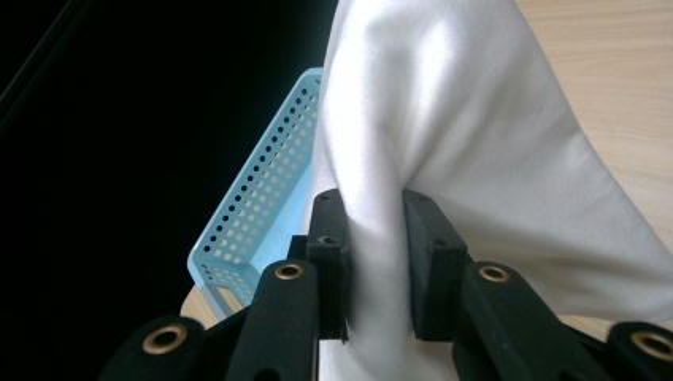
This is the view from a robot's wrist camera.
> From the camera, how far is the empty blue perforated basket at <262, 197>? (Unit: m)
0.467 m
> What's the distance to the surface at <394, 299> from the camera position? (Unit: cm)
7.8 cm
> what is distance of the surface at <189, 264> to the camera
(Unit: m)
0.430 m
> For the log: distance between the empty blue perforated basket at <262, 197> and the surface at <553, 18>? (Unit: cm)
39.1 cm
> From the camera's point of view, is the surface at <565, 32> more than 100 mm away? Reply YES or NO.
YES
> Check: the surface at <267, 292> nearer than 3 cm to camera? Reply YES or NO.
NO
